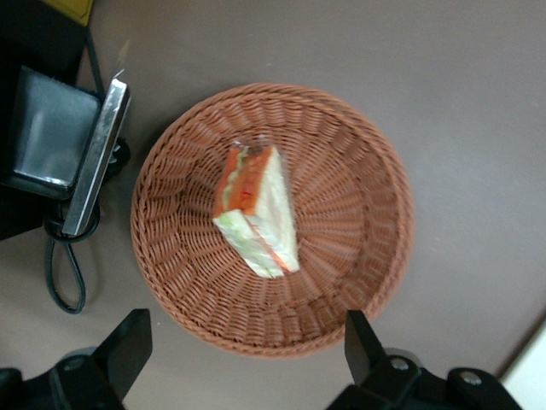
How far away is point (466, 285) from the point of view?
41.1 cm

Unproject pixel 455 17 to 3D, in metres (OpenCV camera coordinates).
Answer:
(0.193, -0.205, 0.351)

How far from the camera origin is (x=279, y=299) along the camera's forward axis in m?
0.400

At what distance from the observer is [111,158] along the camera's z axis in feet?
1.156

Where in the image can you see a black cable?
[49, 274]

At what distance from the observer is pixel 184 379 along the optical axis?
44.0 cm

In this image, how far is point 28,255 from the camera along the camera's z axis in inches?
15.98

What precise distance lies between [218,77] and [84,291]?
305 millimetres

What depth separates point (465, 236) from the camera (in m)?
0.398

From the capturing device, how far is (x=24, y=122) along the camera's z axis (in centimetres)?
30.7

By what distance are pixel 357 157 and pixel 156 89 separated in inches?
9.19

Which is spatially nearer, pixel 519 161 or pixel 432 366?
pixel 519 161

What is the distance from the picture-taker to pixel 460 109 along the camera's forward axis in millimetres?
369

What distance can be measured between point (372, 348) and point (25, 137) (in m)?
0.356

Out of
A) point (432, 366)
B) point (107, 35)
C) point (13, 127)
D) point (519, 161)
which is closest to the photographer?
point (13, 127)

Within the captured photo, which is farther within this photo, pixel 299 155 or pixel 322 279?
pixel 322 279

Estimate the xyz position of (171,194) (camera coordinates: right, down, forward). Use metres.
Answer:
(-0.115, -0.017, 0.366)

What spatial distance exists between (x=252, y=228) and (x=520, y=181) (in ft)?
1.078

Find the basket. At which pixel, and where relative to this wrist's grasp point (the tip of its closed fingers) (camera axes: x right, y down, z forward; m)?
(358, 213), offset (0.107, -0.047, 0.215)
